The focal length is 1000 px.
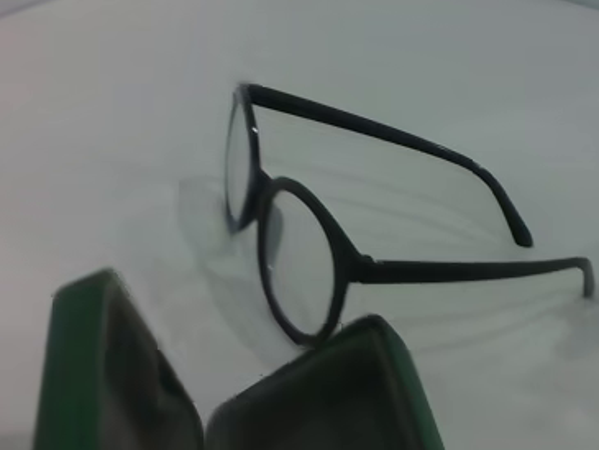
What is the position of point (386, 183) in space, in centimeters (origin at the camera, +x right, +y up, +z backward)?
(4.2, 2.0, -48.3)

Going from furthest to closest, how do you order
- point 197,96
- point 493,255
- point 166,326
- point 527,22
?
point 527,22 > point 197,96 > point 493,255 > point 166,326

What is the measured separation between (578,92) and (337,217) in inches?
10.17

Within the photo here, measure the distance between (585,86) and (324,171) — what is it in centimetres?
24.7

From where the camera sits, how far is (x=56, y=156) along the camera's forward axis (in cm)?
45.2

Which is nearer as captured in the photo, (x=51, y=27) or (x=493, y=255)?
(x=493, y=255)

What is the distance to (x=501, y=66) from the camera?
0.65m

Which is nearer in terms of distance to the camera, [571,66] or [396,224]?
[396,224]

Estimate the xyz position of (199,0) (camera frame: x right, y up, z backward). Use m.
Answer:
(-0.064, 0.145, -0.664)

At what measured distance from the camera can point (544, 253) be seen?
17.49 inches

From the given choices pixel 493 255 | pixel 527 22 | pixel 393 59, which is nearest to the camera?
pixel 493 255

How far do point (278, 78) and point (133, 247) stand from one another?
20.4cm

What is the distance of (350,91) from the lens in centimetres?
57.4

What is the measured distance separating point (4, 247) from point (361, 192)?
16.6 centimetres

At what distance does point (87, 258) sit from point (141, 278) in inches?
0.92

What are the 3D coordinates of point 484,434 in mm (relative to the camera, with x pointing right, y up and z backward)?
(62, -70, -331)

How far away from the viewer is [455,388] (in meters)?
0.35

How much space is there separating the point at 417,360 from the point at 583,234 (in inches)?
5.80

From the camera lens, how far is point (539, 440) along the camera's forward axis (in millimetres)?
331

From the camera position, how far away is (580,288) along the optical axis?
42.4 centimetres

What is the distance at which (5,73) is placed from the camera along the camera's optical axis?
1.696ft

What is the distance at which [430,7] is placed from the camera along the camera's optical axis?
737mm

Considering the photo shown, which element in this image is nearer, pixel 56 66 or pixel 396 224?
pixel 396 224
